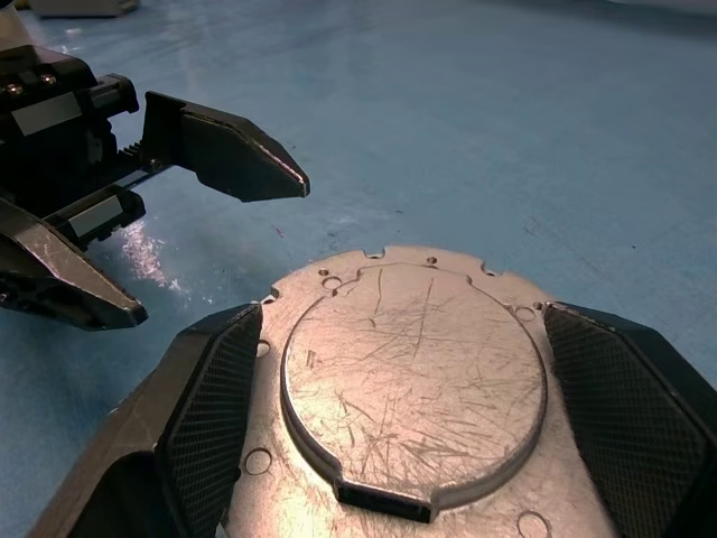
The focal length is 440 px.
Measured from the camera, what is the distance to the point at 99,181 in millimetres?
159

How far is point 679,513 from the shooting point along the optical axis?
0.199 ft

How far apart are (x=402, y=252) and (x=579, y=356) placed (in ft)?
0.17

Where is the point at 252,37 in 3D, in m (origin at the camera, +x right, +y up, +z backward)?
(-0.107, 0.249, -0.472)

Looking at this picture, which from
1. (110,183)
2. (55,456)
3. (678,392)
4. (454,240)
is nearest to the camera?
(678,392)

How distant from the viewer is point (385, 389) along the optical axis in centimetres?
8.8

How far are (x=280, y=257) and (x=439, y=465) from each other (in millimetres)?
135

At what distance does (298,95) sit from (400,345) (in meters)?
0.29

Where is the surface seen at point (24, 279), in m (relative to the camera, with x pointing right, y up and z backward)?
(-0.077, -0.002, -0.103)

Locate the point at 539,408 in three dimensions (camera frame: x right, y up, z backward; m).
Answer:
(0.035, -0.026, -0.083)

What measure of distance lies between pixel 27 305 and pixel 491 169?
215 mm

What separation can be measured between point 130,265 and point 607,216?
21.9 centimetres

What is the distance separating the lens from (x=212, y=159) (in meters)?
0.16

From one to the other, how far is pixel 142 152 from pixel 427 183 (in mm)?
137

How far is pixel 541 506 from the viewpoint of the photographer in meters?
0.07

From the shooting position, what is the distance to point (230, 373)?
0.265 ft

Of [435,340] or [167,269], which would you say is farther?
[167,269]

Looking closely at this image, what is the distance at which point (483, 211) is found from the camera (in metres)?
0.21

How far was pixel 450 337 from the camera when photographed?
0.10 meters

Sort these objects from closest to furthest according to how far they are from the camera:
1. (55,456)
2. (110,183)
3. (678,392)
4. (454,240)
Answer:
(678,392), (55,456), (110,183), (454,240)

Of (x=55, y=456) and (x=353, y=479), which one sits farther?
(x=55, y=456)

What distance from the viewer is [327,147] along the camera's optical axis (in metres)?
0.27

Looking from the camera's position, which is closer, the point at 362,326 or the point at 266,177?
the point at 362,326
